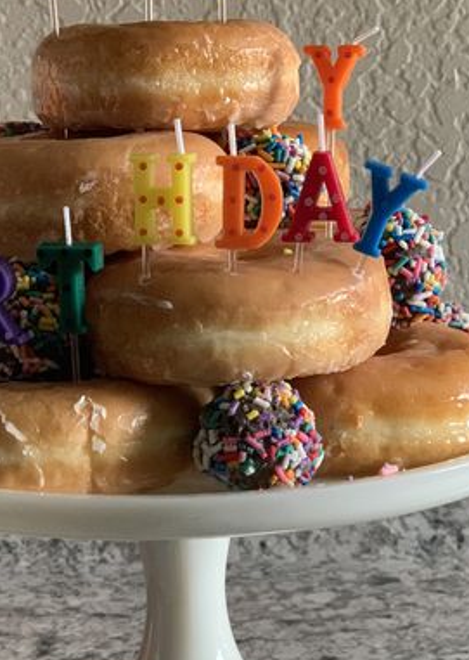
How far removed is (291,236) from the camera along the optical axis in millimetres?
823

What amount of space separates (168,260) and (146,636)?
22cm

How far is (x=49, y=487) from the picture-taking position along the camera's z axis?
76 centimetres

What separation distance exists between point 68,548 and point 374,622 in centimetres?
26

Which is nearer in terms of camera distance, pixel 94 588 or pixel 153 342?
pixel 153 342

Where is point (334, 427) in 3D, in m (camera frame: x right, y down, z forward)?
(0.05, 0.04, 0.80)

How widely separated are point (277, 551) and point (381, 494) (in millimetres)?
667

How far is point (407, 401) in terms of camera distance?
0.80 metres

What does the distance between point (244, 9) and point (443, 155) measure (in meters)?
0.19

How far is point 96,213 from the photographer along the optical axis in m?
0.81

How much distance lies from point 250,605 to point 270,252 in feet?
1.74

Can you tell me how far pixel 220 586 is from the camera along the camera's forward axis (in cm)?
92

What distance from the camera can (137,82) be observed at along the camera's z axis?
0.84 m

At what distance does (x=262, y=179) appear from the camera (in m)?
0.81

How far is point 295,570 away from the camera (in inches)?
54.8

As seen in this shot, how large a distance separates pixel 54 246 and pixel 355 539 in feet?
2.22

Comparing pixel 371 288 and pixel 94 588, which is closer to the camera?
pixel 371 288

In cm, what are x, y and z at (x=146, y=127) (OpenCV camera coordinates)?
(-4, -10, 86)

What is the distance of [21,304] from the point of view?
0.80 metres

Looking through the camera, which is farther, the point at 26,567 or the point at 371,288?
the point at 26,567

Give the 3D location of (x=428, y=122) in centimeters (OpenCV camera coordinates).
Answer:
(15, -16, 134)
